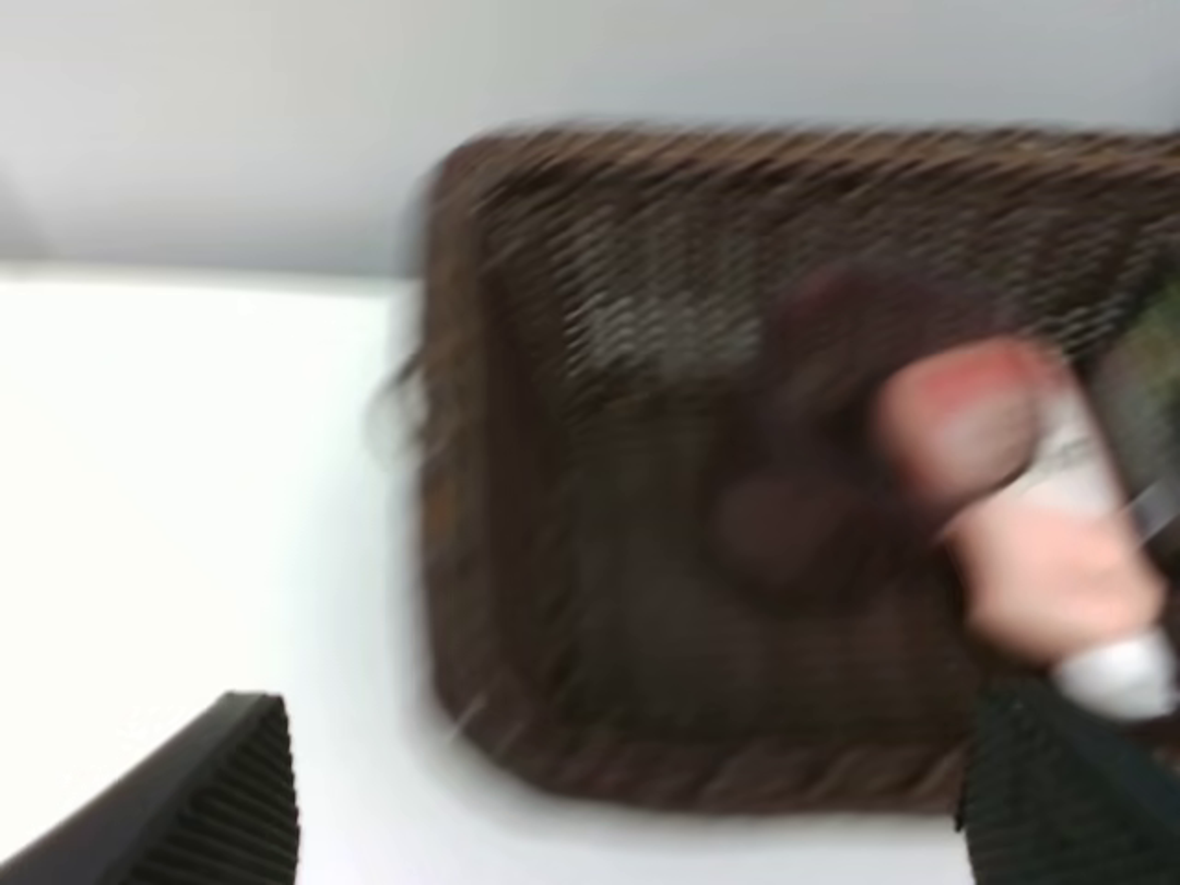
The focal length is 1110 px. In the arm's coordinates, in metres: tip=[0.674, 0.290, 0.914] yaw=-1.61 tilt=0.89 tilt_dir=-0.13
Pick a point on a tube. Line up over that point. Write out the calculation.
Tube: at (1033, 517)
Spot straight below the gripper: below the image
Offset right in the image ≈ 0.142 m
Offset up in the image ≈ 0.105 m
Image right, in the arm's axes = (cos(yaw), sin(yaw)) = (cos(-1.61), sin(-1.61)) = (-0.039, -0.999)
Image up, in the arm's axes = (-sin(yaw), cos(yaw)) = (0.999, -0.039)
Move = offset right × image right + offset up × image up = 0.142 × (-0.039, -0.999) + 0.105 × (0.999, -0.039) = (0.099, -0.146) m
Goal = tip + move = (0.674, 0.290) + (0.099, -0.146) = (0.773, 0.144) m
Length of the move = √(0.099² + (-0.146)²) = 0.176 m
Already lined up (within 0.02 m)? 0.176 ≥ 0.02, so no
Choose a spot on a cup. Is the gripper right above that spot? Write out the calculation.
Cup: at (830, 423)
Spot straight below the gripper: below the image
Offset right in the image ≈ 0.095 m
Offset up in the image ≈ 0.149 m
Image right, in the arm's axes = (cos(yaw), sin(yaw)) = (cos(-1.61), sin(-1.61)) = (-0.039, -0.999)
Image up, in the arm's axes = (-sin(yaw), cos(yaw)) = (0.999, -0.039)
Move = offset right × image right + offset up × image up = 0.095 × (-0.039, -0.999) + 0.149 × (0.999, -0.039) = (0.145, -0.101) m
Goal = tip + move = (0.674, 0.290) + (0.145, -0.101) = (0.819, 0.189) m
Length of the move = √(0.145² + (-0.101)²) = 0.177 m
Lined up (within 0.02 m)? 0.177 ≥ 0.02, so no
